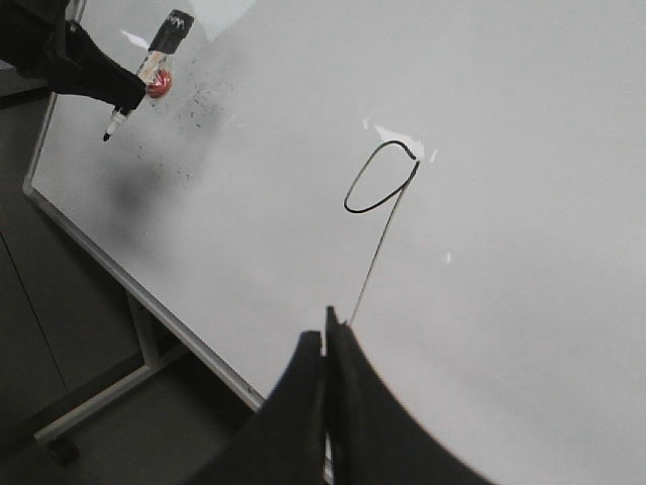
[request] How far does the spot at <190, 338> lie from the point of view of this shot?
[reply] The depth is 57.8 cm.
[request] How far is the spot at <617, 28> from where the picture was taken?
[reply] Its depth is about 34.5 cm.
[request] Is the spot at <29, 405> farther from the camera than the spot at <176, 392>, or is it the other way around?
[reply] Farther: the spot at <176, 392>
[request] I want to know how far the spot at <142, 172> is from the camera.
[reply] About 65.5 cm.
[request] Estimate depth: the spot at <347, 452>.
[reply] Around 7.1 cm.
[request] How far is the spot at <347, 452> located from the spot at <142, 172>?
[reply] They're about 63.9 cm apart.
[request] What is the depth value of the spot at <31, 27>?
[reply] About 36.6 cm from the camera.
